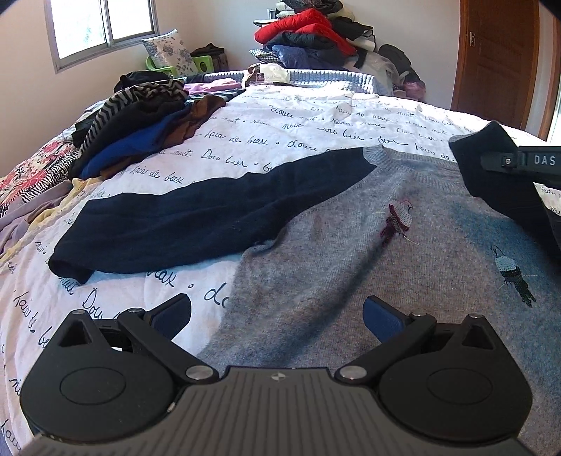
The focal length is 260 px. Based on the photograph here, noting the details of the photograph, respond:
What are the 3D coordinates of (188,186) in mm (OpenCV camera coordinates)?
(-113, -63, 318)

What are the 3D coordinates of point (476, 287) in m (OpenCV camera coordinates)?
(0.179, 0.047, 0.180)

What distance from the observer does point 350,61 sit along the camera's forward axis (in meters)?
1.570

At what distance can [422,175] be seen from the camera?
29.9cm

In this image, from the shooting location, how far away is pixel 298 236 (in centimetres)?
24.3

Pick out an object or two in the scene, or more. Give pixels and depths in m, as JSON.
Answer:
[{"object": "bedspread", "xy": [316, 116], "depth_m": 0.467}]

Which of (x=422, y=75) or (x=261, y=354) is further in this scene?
(x=422, y=75)

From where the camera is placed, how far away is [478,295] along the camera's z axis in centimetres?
17.4

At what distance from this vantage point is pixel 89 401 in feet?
0.130

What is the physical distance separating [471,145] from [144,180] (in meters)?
0.416

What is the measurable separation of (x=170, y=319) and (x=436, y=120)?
25.02 inches

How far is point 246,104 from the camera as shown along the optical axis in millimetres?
547

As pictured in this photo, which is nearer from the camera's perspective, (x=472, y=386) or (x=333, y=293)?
(x=472, y=386)

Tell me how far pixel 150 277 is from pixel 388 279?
0.696 feet

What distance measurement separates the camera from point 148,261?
0.764ft

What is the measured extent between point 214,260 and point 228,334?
81mm

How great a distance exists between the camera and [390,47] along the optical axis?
1658mm

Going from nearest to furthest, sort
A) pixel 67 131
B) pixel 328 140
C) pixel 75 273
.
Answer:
pixel 75 273 < pixel 328 140 < pixel 67 131
